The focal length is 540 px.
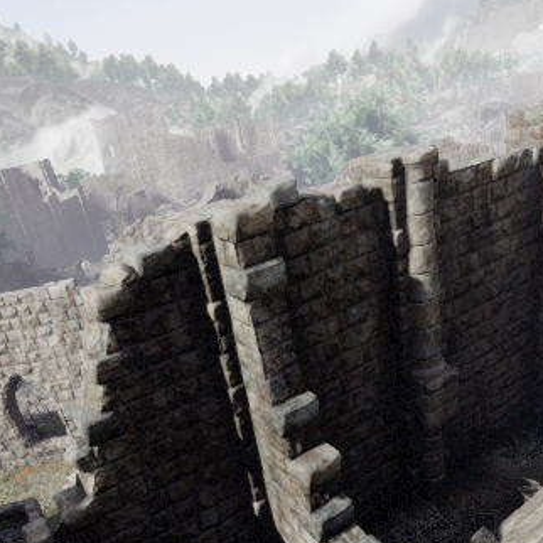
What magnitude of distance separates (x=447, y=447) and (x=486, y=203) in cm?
608

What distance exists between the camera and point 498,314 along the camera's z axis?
1390 cm

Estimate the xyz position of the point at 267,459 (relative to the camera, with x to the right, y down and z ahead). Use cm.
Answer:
(-9, 364, 995)

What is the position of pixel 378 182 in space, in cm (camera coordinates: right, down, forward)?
(216, -170, 1140)

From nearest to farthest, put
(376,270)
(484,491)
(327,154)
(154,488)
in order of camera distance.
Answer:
(154,488)
(376,270)
(484,491)
(327,154)

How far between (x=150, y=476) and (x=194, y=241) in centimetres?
431

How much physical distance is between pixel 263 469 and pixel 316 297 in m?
3.60

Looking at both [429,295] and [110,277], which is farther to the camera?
[429,295]

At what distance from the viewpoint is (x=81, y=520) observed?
8.74 metres

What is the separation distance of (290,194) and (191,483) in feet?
18.8

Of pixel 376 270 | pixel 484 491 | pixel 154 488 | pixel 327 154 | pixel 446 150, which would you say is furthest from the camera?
pixel 327 154

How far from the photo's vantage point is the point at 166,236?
9.58 metres

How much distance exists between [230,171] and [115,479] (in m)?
70.7

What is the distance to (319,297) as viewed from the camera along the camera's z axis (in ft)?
35.8

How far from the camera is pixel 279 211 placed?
10173 mm

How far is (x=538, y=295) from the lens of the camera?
14.4 metres

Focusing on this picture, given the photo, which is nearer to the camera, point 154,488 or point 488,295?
point 154,488

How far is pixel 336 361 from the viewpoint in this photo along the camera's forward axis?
11.4m

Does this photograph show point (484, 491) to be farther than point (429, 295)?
Yes

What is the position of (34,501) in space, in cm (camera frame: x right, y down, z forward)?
(-432, 418, 926)

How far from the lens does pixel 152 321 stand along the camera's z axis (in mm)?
9140

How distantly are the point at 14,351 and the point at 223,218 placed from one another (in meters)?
13.2

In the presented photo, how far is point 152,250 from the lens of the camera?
895 centimetres
